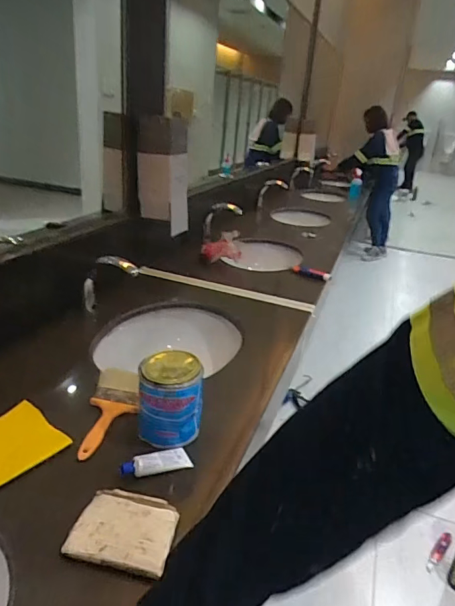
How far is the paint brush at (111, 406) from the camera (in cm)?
80.1
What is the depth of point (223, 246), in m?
1.522
